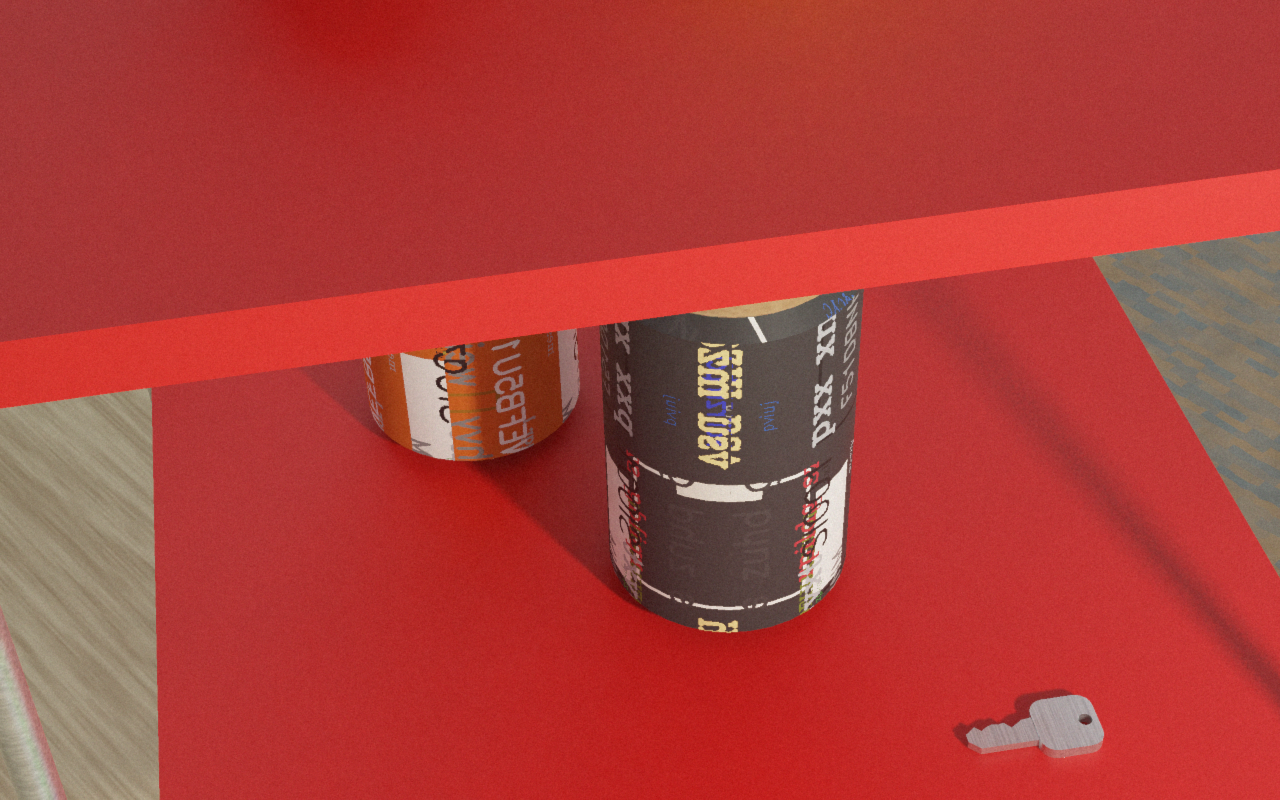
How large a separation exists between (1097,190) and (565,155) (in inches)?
3.66

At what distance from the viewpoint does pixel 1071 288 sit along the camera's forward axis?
729 millimetres

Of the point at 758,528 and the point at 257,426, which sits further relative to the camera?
the point at 257,426

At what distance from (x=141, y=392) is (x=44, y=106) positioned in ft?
2.440

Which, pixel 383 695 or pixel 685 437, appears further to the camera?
pixel 383 695

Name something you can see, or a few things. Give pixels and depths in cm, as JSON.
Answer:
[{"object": "key", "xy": [1045, 729], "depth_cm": 57.7}]

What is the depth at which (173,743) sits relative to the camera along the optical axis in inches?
23.00

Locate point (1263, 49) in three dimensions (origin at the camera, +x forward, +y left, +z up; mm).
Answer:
(382, -117, 66)

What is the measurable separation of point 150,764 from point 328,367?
29.3 centimetres

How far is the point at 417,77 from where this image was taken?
38.1cm

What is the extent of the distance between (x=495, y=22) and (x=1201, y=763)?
31.1 cm

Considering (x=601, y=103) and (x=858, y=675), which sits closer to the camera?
(x=601, y=103)

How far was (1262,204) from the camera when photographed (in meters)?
0.358

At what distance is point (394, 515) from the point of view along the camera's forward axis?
2.136 ft

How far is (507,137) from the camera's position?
36.5 centimetres

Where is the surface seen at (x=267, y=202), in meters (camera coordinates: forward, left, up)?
(0.352, 0.065, 0.034)

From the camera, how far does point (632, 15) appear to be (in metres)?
0.395

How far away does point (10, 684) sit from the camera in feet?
1.222
